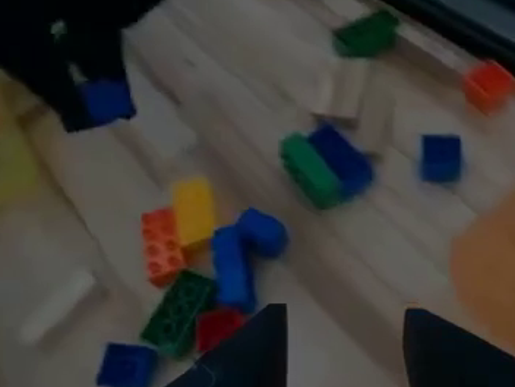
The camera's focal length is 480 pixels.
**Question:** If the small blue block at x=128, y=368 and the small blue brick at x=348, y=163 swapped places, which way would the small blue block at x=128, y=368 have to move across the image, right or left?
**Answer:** right

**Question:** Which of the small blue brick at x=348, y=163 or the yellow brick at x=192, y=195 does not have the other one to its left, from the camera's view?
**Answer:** the yellow brick

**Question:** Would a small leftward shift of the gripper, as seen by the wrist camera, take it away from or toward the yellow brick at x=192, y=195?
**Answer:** toward

